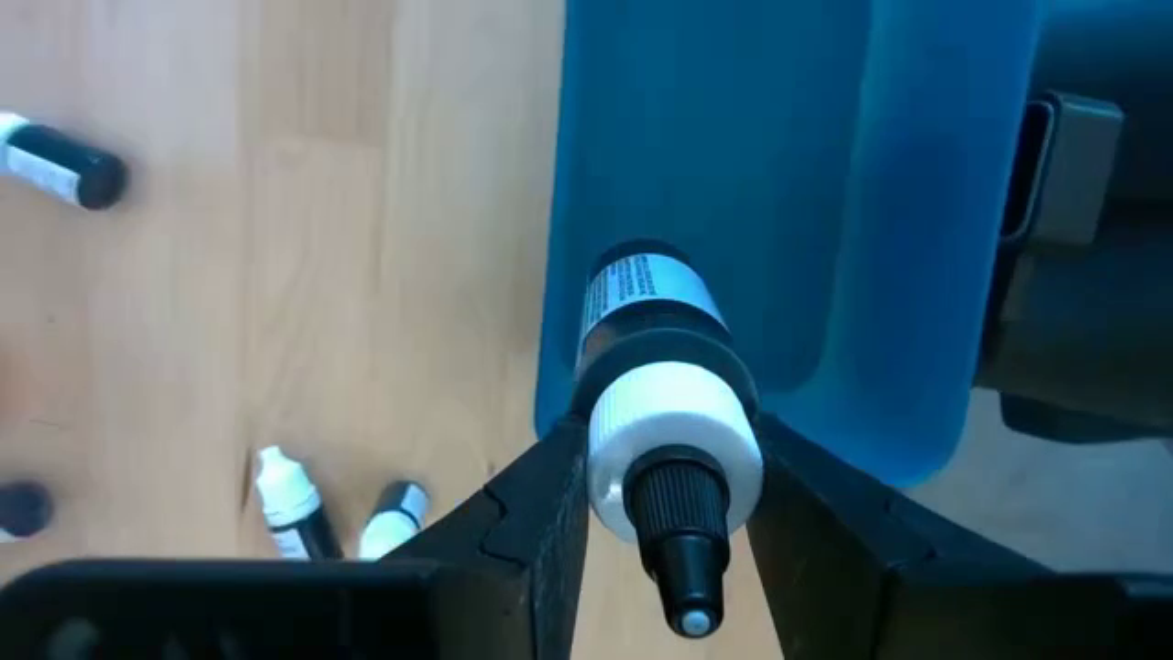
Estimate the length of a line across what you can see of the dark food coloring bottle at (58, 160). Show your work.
Real size ≈ 1.9 cm
Opposite edges: (45, 192), (69, 136)
Size in the image = √((69 − 45)² + (192 − 136)²) = 61 px
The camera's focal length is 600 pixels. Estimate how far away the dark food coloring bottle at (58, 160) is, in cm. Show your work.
Depth = focal length × real size / size in the image = 600 × 1.9 / 61 = 18.7 cm
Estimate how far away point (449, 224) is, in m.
0.217
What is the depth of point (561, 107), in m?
0.217
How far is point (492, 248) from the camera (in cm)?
22.1
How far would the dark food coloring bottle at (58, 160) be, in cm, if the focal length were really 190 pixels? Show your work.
Depth = focal length × real size / size in the image = 190 × 1.9 / 61 = 5.9 cm
